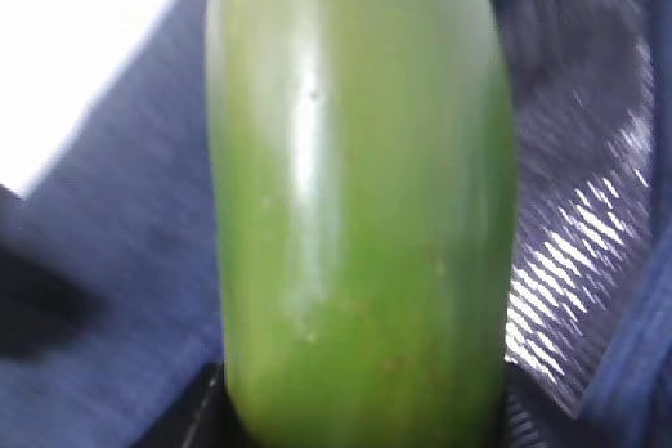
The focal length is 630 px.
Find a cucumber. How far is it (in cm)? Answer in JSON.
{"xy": [362, 152], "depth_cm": 7.8}
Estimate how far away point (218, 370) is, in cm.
11.0
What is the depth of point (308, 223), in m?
0.08
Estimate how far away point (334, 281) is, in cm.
8.3
